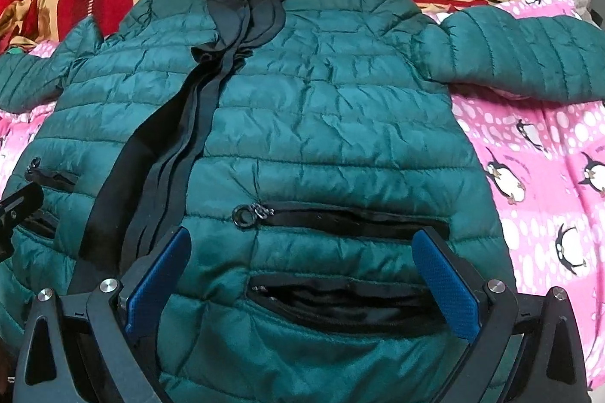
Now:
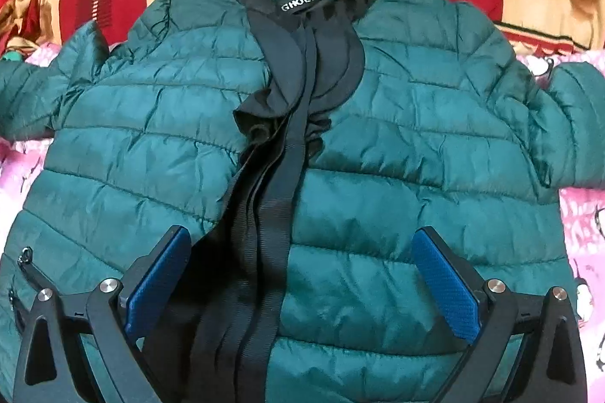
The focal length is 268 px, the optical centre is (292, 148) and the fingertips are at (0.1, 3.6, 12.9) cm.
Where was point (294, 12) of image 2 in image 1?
out of view
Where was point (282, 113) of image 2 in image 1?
[221, 49]
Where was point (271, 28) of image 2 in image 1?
[222, 10]
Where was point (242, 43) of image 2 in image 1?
[202, 21]
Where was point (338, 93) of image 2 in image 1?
[261, 39]
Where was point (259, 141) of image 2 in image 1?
[205, 60]
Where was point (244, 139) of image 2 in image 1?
[198, 65]
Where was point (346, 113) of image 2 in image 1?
[264, 48]
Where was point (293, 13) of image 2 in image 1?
[239, 0]
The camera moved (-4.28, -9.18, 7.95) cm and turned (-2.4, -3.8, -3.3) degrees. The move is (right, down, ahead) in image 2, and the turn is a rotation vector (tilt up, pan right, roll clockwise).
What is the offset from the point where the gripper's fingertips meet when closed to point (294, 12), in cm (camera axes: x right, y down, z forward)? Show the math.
Match in image 1: out of view, so can't triangulate
Depth: about 24.9 cm
Right of the camera: about 0.1 cm
Down from the camera: about -14.1 cm
From the fingertips = (right, down, depth) - fingertips = (0.1, -14.1, 24.9) - (0.1, 3.6, 12.9) = (0.0, -17.7, 12.0) cm
If I closed now, would that point be between the fingertips? no
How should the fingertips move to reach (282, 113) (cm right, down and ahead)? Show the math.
Match in image 1: (221, 49)
Lens distortion: too large to triangulate
Depth: about 17.0 cm
Right of the camera = (x - centre x) * depth / focal length = (282 - 292) * 17.0 / 268 = -0.6 cm
Down from the camera = (y - centre y) * depth / focal length = (113 - 148) * 17.0 / 268 = -2.2 cm
From the fingertips = (right, down, depth) - fingertips = (-0.6, -2.2, 17.0) - (0.1, 3.6, 12.9) = (-0.7, -5.8, 4.1) cm
If I closed now, would that point be between the fingertips? no
